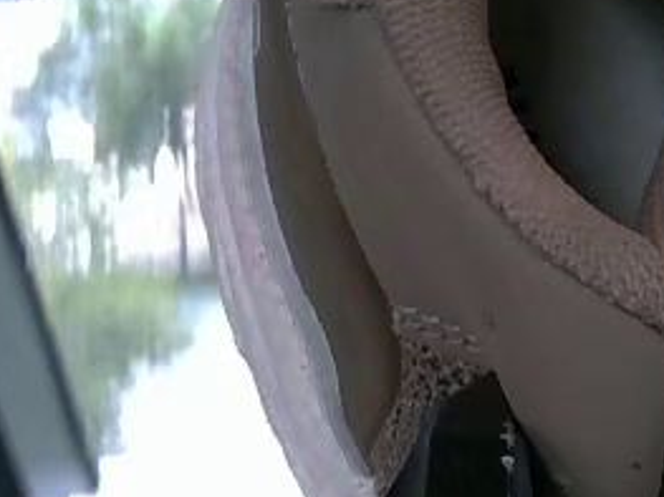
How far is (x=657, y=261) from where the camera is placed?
0.072 metres

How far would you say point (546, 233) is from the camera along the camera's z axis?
7.1 centimetres

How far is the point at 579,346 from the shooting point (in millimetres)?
70

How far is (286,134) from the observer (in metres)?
0.114

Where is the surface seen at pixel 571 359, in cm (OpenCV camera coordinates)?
(1.7, 0.8, 7.0)

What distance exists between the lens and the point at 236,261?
5.31 inches

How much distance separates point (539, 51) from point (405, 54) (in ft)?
0.115

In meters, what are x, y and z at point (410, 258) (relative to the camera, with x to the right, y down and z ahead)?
(0.007, 0.001, 0.085)

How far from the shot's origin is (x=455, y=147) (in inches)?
3.00

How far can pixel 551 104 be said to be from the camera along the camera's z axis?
109 mm

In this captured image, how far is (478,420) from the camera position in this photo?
7.7cm

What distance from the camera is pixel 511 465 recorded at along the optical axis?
0.234 ft

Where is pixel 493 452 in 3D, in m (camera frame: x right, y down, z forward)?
(0.012, 0.015, 0.072)
